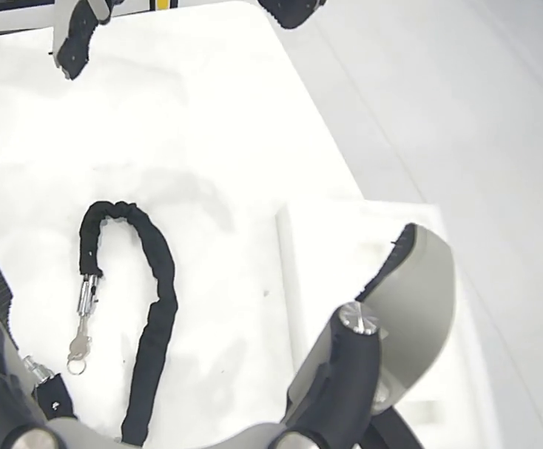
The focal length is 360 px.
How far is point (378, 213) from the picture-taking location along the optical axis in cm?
48.9

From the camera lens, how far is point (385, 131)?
1.482 meters

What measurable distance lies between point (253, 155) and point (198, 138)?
84 mm

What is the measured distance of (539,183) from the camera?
5.165 feet

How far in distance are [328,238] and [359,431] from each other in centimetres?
39.5

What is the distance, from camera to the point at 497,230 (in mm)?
1420

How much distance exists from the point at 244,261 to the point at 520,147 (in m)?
1.596

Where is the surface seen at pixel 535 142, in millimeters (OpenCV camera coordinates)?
(1067, -333, 1666)

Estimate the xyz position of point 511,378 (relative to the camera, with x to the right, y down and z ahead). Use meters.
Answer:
(0.703, 0.458, 1.199)

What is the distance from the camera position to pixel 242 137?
0.532 metres

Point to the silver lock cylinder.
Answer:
(87, 295)

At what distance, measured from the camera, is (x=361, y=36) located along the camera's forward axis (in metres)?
1.695

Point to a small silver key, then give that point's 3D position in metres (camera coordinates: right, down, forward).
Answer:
[78,347], at (-0.216, 0.141, 0.359)

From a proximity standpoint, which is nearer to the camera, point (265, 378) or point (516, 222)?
point (265, 378)

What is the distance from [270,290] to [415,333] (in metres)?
0.372

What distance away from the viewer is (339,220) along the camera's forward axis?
1.559ft

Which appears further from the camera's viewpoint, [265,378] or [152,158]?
[152,158]

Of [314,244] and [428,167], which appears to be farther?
[428,167]

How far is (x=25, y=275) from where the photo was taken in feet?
1.207
